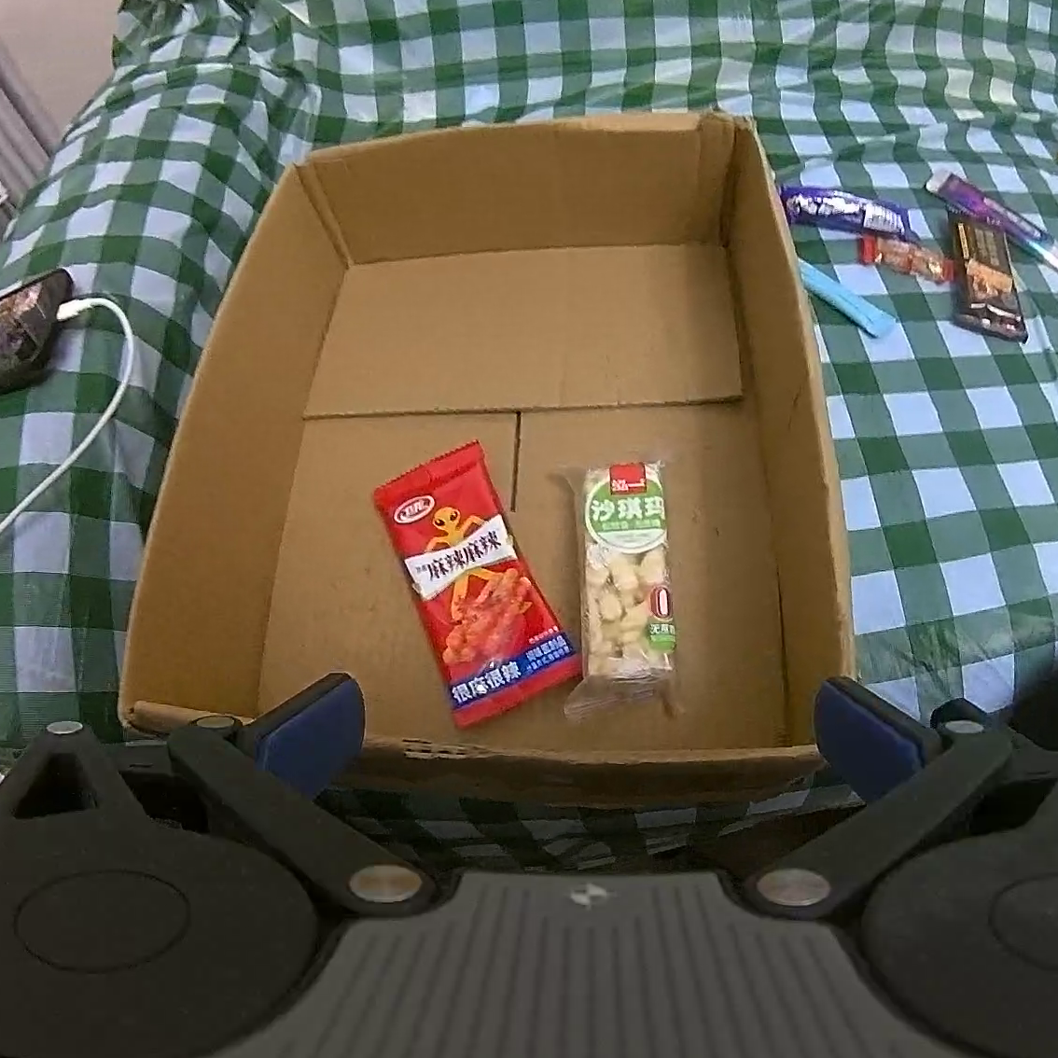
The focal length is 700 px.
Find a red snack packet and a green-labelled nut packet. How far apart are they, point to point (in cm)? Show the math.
Red snack packet: pixel (479, 580), depth ≈ 33.4 cm
Green-labelled nut packet: pixel (628, 586), depth ≈ 30.7 cm
Offset across the image ≈ 7.1 cm
Depth offset = 33.4 - 30.7 = 2.7 cm
Straight-line distance = √(offset across the image² + depth offset²) = √(7.1² + 2.7²) = 7.6 cm
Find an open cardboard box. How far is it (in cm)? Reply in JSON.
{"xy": [800, 411], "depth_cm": 28.0}
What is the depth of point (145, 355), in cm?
34.5
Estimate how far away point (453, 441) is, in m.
0.385
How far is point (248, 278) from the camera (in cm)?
33.1
